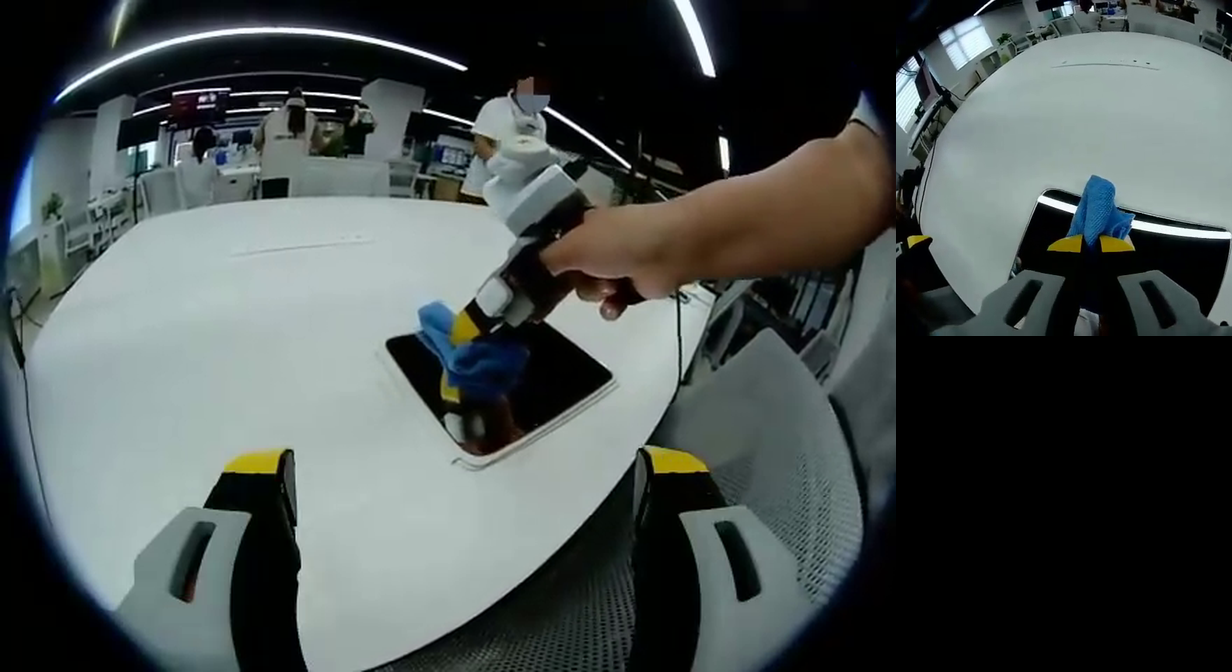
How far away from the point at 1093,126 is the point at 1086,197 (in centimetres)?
11.4

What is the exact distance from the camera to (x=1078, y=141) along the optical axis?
0.628ft

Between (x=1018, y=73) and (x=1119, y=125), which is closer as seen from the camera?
(x=1119, y=125)

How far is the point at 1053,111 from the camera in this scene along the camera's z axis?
241mm

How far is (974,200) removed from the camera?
19.9 centimetres

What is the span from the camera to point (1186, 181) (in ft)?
0.40

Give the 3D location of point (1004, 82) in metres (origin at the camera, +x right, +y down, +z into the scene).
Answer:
(-0.222, -0.300, 0.432)

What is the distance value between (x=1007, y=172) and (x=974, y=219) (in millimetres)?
90

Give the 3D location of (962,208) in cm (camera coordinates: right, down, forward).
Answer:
(-17.5, 6.6, 20.0)

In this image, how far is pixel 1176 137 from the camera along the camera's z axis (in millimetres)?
150

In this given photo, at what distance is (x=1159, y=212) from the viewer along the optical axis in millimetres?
117

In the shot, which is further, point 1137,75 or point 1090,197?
point 1137,75

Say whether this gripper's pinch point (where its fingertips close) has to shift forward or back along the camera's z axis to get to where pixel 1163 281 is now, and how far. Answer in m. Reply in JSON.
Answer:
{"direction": "back", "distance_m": 0.084}

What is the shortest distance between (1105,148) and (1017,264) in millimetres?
169

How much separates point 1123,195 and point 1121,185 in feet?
0.04

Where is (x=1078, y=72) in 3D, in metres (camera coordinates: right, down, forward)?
(0.028, -0.235, 0.307)

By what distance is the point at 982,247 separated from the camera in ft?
0.51

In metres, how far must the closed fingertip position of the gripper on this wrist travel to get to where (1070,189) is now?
0.05

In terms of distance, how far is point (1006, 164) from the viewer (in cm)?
21.2

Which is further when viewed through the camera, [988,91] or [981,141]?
[988,91]

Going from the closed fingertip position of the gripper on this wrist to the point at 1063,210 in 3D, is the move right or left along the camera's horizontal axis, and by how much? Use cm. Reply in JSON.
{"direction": "left", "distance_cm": 2.8}

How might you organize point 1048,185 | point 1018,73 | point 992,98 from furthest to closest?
point 1018,73
point 992,98
point 1048,185

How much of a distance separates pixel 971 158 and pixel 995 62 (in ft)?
14.73

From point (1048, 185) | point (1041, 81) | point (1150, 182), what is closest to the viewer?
point (1150, 182)

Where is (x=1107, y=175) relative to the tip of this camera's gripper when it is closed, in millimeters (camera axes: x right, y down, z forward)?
(20, -50, 31)

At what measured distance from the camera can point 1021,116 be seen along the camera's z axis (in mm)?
265
